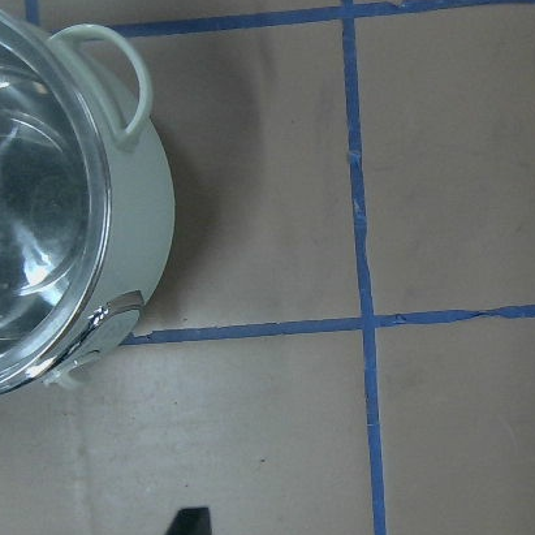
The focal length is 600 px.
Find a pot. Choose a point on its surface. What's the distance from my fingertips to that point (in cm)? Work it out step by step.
Where the fingertips would meet: at (392, 521), depth ≈ 16.0 cm
Pot: at (50, 188), depth ≈ 43.6 cm
Forward = object depth − fingertip depth = 43.6 − 16.0 = 27.6 cm
Right of the fingertips ≈ -22.9 cm
Down from the fingertips ≈ -13.8 cm
Straight-line distance = √(forward² + right² + down²) = √(27.6² + (-22.9)² + (-13.8)²) = 38.4 cm
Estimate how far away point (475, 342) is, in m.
0.482
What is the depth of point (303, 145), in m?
0.467
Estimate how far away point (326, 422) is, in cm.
49.2
